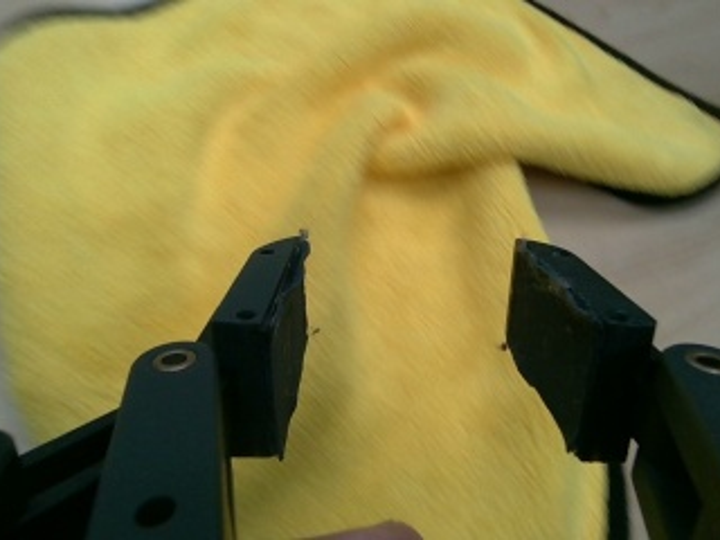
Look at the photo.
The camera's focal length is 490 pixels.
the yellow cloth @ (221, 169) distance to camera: 0.20 m
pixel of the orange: orange not found
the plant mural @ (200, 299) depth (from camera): can't see any plant mural
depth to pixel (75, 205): 0.18 m
